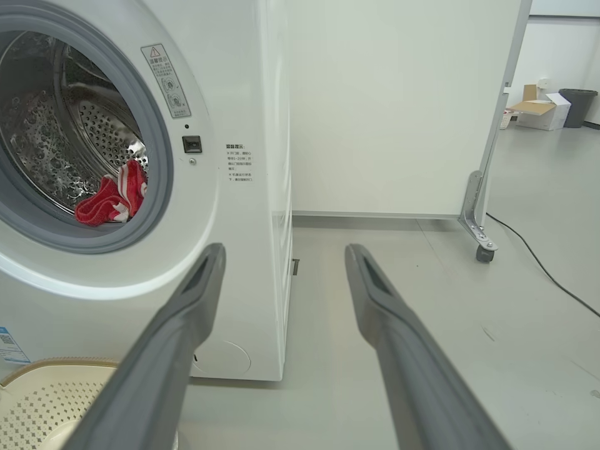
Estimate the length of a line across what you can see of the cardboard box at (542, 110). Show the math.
Real span ~ 37.2 cm
Edge pixels: (520, 102), (565, 119)
Apparent span = sqrt((565 - 520)**2 + (119 - 102)**2) = 48 px
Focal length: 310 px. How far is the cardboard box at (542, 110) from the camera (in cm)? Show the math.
Depth = focal length * real span / apparent span = 310 * 37.2 / 48 = 240.2 cm
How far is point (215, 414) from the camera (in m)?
0.535
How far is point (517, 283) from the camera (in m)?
0.788
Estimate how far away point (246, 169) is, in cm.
35.8
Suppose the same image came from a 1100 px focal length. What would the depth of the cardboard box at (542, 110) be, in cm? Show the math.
Depth = focal length * real span / apparent span = 1100 * 37.2 / 48 = 852.5 cm
